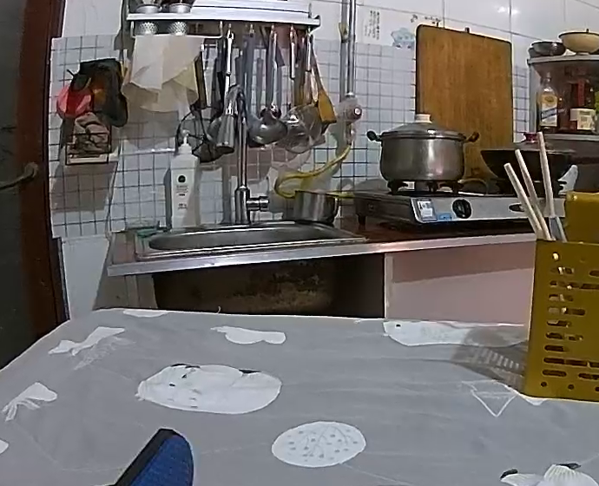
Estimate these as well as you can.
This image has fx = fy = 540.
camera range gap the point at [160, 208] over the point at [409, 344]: 110 cm.
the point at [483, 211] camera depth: 136 cm.
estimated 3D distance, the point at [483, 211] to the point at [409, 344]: 95 cm.
